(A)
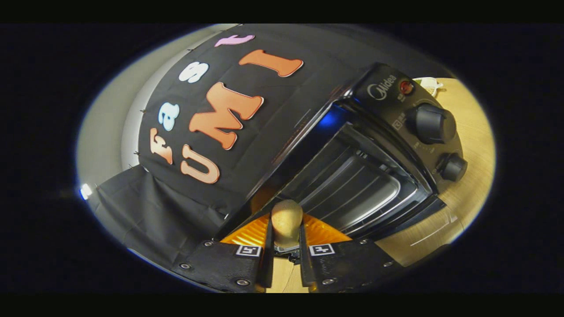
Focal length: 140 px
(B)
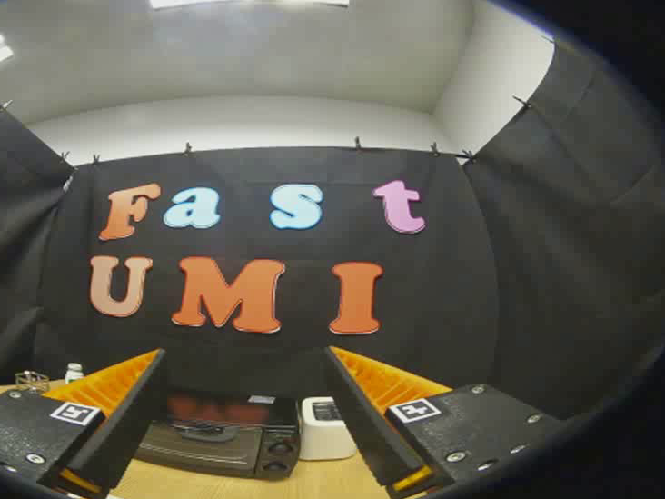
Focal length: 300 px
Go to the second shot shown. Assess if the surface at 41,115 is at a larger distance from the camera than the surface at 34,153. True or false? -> True.
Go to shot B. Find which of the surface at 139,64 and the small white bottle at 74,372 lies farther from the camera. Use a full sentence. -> Between the surface at 139,64 and the small white bottle at 74,372, the greater distance from the camera belongs to the surface at 139,64.
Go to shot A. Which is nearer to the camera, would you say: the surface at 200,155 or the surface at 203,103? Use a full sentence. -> Of the surface at 200,155 and the surface at 203,103, the shallower in depth is the surface at 203,103.
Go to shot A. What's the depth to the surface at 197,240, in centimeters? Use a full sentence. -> From the lens, the surface at 197,240 is about 81.2 centimetres away.
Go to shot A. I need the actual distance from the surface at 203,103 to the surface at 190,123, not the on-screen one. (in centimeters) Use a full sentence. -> The straight-line distance between the surface at 203,103 and the surface at 190,123 is 16.0 centimetres.
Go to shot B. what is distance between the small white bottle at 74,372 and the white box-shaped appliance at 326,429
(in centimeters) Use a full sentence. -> The distance from the small white bottle at 74,372 to the white box-shaped appliance at 326,429 is 69.0 centimetres.
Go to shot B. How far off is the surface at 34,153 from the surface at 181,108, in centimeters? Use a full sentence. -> Measured point to point, the surface at 181,108 and the surface at 34,153 are 119.7 centimetres apart.
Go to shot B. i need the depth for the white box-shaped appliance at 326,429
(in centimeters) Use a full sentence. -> Looking through the camera, the white box-shaped appliance at 326,429 is about 42.6 centimetres away.
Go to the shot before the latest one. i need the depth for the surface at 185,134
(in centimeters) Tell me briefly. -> The depth of the surface at 185,134 is 69.9 centimetres.
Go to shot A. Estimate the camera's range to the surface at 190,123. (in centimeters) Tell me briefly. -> The depth of the surface at 190,123 is 66.6 centimetres.
